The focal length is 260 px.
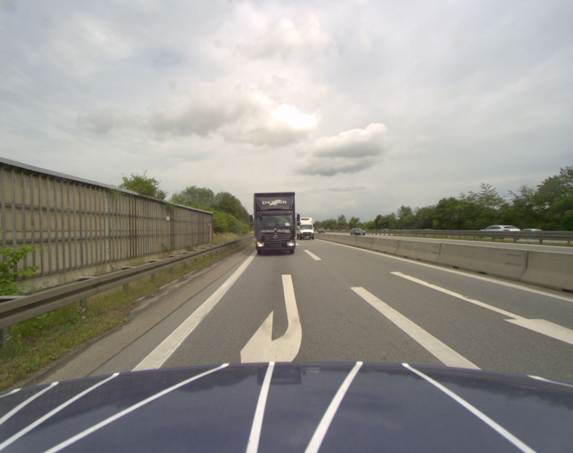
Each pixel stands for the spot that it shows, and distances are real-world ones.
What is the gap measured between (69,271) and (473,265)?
12.0 meters

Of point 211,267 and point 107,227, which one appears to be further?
point 211,267

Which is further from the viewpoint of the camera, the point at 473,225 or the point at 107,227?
the point at 473,225

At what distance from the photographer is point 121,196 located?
8.70m

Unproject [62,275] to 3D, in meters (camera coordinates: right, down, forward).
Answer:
(-5.72, 1.24, 6.24)

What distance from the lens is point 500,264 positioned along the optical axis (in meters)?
7.76

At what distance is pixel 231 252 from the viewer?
17806 millimetres

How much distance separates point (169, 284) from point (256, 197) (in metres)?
9.59

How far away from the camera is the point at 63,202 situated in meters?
6.40

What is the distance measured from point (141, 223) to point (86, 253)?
10.4 feet

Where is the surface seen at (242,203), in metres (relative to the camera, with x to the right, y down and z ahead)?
(-12.28, -6.07, 69.69)

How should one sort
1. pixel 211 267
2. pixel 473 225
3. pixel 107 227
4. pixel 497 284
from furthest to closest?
pixel 473 225 > pixel 211 267 > pixel 107 227 > pixel 497 284

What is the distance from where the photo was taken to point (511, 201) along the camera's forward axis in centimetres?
5853

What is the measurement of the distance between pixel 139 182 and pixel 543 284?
12.9 metres

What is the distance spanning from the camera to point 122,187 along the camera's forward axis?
10187 mm

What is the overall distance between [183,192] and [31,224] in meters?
40.9

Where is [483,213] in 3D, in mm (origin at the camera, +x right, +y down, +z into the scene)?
(44611, -2988, 61975)

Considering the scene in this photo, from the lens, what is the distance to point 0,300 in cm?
484

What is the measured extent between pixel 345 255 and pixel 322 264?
3812 millimetres

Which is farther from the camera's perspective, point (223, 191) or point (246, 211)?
point (246, 211)

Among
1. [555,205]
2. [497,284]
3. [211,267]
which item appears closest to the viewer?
[497,284]

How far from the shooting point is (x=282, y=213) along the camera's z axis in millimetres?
14857

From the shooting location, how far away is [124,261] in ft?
29.4
